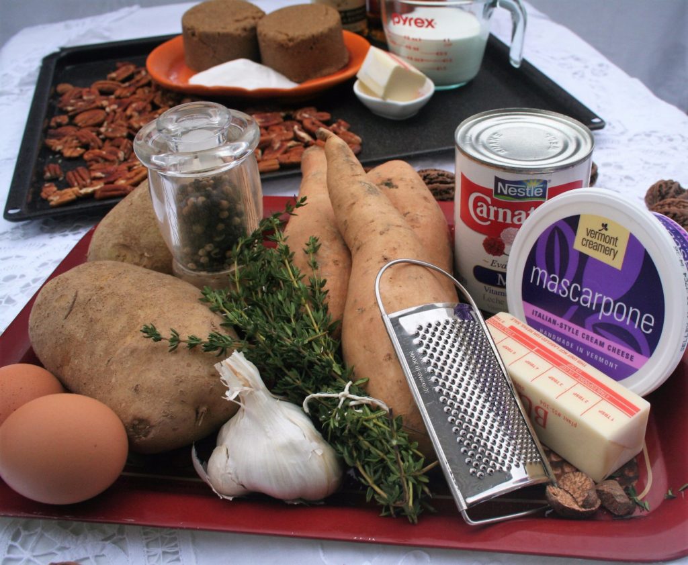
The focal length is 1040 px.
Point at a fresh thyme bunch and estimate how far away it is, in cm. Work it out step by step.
Position in the image: (310, 363)
Edge pixels: (232, 250), (417, 519)
Apparent size = sqrt((417 - 232)**2 + (519 - 250)**2) = 326 px
Actual size ~ 16.6 cm
Distance = focal length * actual size / apparent size = 1040 * 16.6 / 326 = 53.0 cm
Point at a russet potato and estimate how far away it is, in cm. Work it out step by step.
Position in the image: (125, 358)
Edge pixels: (52, 280), (217, 428)
Apparent size = sqrt((217 - 52)**2 + (428 - 280)**2) = 222 px
Actual size ~ 11.6 cm
Distance = focal length * actual size / apparent size = 1040 * 11.6 / 222 = 54.3 cm
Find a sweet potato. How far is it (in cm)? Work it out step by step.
Position in the image: (396, 285)
Edge pixels: (333, 134), (426, 453)
Apparent size = sqrt((426 - 333)**2 + (453 - 134)**2) = 332 px
Actual size ~ 17.8 cm
Distance = focal length * actual size / apparent size = 1040 * 17.8 / 332 = 55.8 cm
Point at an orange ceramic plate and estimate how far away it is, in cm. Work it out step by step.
Position in the image: (181, 74)
Edge pixels: (148, 72), (356, 72)
Apparent size = 356 - 148 = 208 px
Actual size ~ 19.3 cm
Distance = focal length * actual size / apparent size = 1040 * 19.3 / 208 = 96.5 cm
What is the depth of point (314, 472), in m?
0.497
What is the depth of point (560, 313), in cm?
56.0
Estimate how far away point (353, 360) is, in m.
0.534
